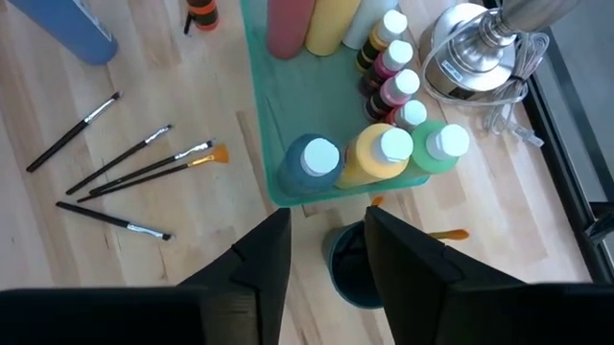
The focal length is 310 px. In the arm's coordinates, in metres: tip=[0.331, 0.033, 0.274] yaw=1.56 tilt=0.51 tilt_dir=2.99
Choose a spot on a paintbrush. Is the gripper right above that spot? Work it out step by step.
Paintbrush: at (218, 156)
Going straight down, the gripper lands at: (295, 218)
Offset right in the picture ≈ -0.097 m
Offset up in the picture ≈ 0.075 m
Picture right, in the arm's axes = (cos(yaw), sin(yaw)) = (cos(1.56), sin(1.56)) = (0.011, 1.000)
Picture up, in the arm's axes = (-sin(yaw), cos(yaw)) = (-1.000, 0.011)
Move = offset right · picture right + offset up · picture up = -0.097 · (0.011, 1.000) + 0.075 · (-1.000, 0.011) = (-0.076, -0.096) m
New position = tip + move = (0.331, 0.033) + (-0.076, -0.096) = (0.255, -0.063) m
Length of the move = √((-0.076)² + (-0.096)²) = 0.122 m
Lined up (within 0.02 m)? 0.122 ≥ 0.02, so no
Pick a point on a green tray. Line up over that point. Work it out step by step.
Green tray: at (310, 101)
Going straight down, the gripper lands at: (295, 218)
Offset right in the picture ≈ 0.018 m
Offset up in the picture ≈ 0.153 m
Picture right, in the arm's axes = (cos(yaw), sin(yaw)) = (cos(1.56), sin(1.56)) = (0.011, 1.000)
Picture up, in the arm's axes = (-sin(yaw), cos(yaw)) = (-1.000, 0.011)
Move = offset right · picture right + offset up · picture up = 0.018 · (0.011, 1.000) + 0.153 · (-1.000, 0.011) = (-0.153, 0.020) m
New position = tip + move = (0.331, 0.033) + (-0.153, 0.020) = (0.178, 0.053) m
Length of the move = √((-0.153)² + 0.020²) = 0.154 m
Already lined up (within 0.02 m)? 0.154 ≥ 0.02, so no
